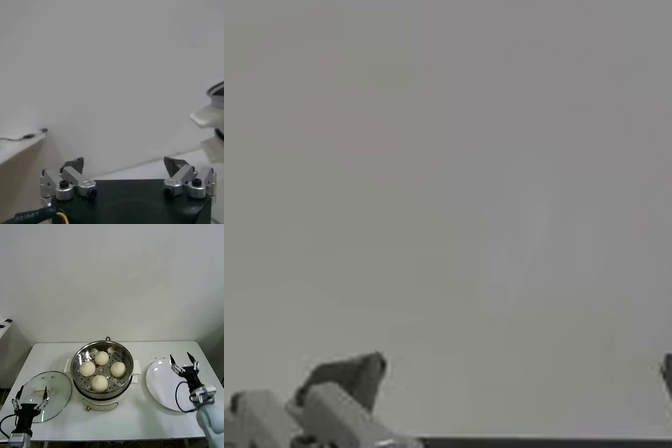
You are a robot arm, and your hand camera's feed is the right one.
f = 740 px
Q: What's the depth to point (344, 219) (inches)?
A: 20.7 in
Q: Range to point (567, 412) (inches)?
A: 20.5 in
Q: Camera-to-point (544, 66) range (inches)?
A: 19.3 in
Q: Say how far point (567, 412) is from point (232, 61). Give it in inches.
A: 13.5 in
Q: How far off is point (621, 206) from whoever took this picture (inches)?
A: 19.6 in
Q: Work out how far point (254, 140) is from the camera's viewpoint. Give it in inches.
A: 20.9 in
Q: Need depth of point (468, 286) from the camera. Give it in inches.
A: 20.5 in
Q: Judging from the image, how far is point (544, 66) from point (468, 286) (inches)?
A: 6.3 in
